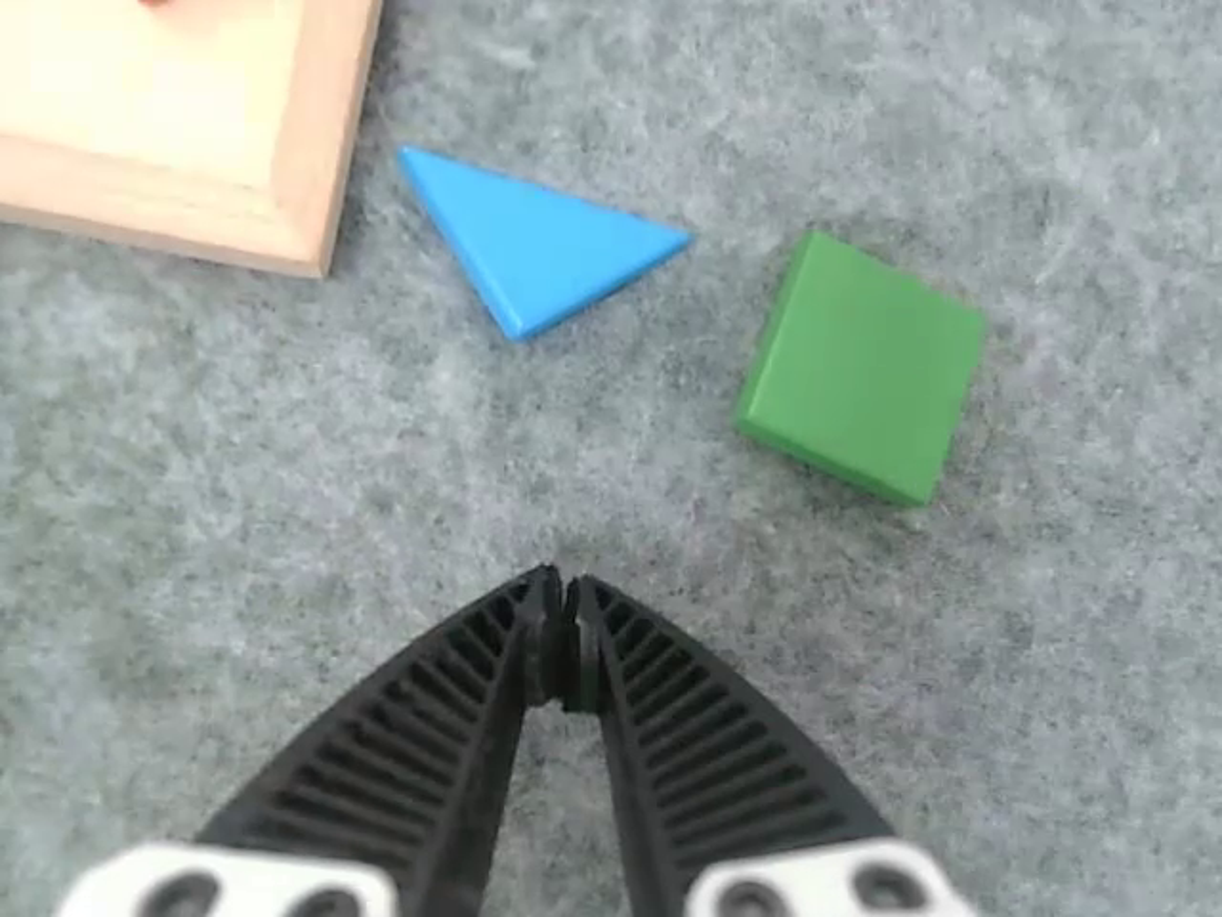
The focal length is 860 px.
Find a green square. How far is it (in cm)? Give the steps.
Pixel: (867, 358)
Edge pixels: (826, 471), (901, 274)
Size in the image = sqrt((901 - 826)**2 + (471 - 274)**2) = 211 px
Physical size ~ 3.6 cm
Distance from the camera = focal length * physical size / size in the image = 860 * 3.6 / 211 = 14.7 cm
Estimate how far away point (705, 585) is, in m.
0.143
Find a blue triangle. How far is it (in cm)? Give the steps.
Pixel: (541, 253)
Edge pixels: (502, 329), (546, 190)
Size in the image = sqrt((546 - 502)**2 + (329 - 190)**2) = 146 px
Physical size ~ 2.3 cm
Distance from the camera = focal length * physical size / size in the image = 860 * 2.3 / 146 = 13.5 cm
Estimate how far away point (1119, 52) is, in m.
0.173
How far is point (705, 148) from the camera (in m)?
0.153
